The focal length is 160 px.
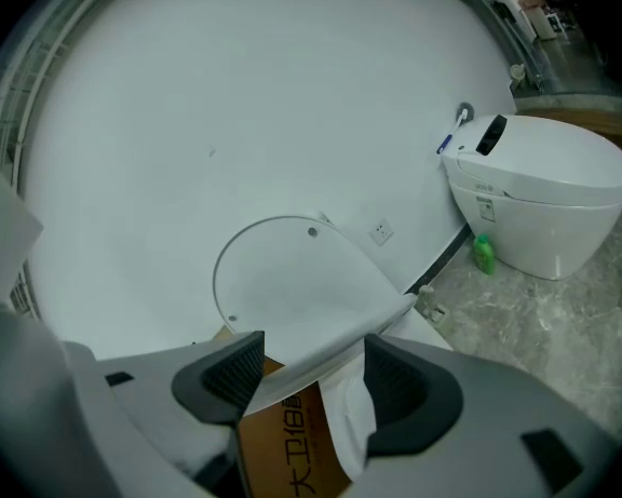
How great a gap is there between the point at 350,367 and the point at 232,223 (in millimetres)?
539

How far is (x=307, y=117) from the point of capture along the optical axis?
41.5 centimetres

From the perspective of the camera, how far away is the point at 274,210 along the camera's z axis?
0.50 m

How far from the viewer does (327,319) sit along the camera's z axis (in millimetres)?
364

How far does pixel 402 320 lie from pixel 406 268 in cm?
38.8

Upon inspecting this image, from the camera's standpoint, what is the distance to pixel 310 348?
388mm

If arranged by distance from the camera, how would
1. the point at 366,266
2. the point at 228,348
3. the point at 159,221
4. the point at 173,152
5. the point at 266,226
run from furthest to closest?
the point at 159,221, the point at 173,152, the point at 366,266, the point at 266,226, the point at 228,348

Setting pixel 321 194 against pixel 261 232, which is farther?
pixel 321 194

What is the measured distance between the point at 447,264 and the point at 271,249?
0.88 m

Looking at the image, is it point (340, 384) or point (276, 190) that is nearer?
point (340, 384)

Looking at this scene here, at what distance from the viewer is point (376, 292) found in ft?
1.17

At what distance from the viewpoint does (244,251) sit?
30.5 cm

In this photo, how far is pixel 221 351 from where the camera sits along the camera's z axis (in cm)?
7.2

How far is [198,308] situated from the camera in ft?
1.85

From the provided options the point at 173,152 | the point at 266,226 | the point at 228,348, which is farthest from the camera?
the point at 173,152

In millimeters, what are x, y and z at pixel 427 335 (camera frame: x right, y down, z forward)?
(255, 188, 288)

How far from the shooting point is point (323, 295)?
1.128 ft

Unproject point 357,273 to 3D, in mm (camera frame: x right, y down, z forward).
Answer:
(99, 52, 336)

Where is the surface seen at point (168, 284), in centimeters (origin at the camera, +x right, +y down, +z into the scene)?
(-55.5, 13.7, 51.1)

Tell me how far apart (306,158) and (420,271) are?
69.8 cm

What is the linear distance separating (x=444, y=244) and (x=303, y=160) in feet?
2.43

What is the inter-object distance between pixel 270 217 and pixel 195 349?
9.94 inches
